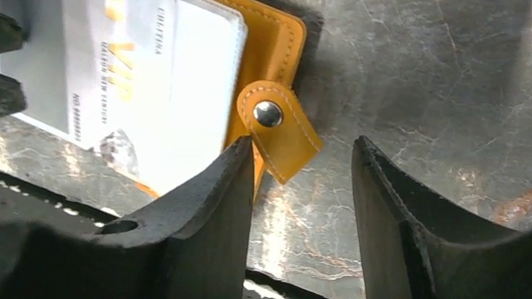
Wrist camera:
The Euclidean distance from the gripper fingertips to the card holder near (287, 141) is 0.8 cm.
